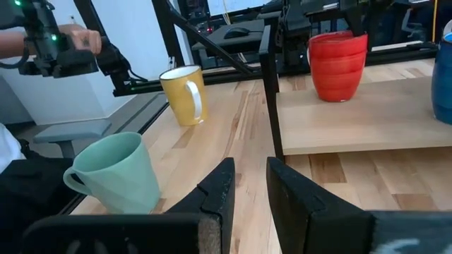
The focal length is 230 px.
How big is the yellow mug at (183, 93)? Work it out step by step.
Actual size ≈ 13.4 cm
Edge pixels: (179, 67), (189, 125)
Size in pixels = sqrt((189 - 179)^2 + (125 - 67)^2) = 59 px
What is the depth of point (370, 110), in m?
0.359
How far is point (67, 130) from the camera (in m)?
0.803
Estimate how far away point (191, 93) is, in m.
0.457
